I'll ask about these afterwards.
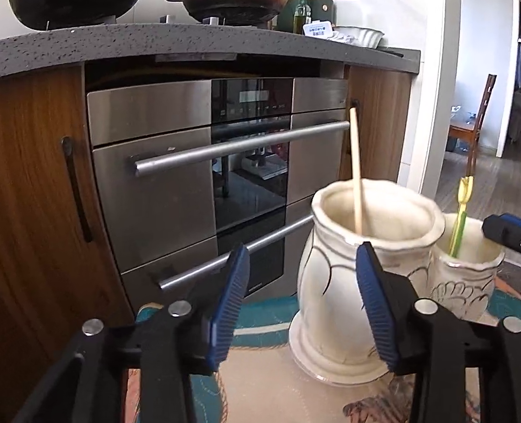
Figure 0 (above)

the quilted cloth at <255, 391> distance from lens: 21.6 cm
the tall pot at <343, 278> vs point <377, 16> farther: point <377, 16>
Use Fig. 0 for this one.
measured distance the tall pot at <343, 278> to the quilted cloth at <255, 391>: 13.2 cm
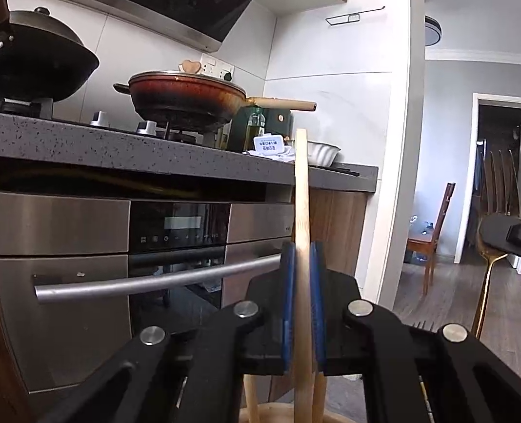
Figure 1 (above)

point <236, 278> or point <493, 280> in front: point <236, 278>
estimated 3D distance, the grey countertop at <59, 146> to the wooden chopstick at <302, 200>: 28.6 cm
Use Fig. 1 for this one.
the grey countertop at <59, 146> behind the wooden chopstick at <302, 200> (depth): 13.0 cm
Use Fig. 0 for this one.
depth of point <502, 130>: 251.5 cm
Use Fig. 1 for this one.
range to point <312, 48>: 114.7 cm
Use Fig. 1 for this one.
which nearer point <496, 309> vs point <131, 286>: point <131, 286>
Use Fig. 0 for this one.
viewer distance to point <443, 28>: 75.0 cm
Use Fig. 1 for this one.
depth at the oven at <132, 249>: 40.6 cm
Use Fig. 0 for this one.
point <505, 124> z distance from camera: 245.4 cm
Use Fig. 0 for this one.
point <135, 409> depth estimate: 19.2 cm
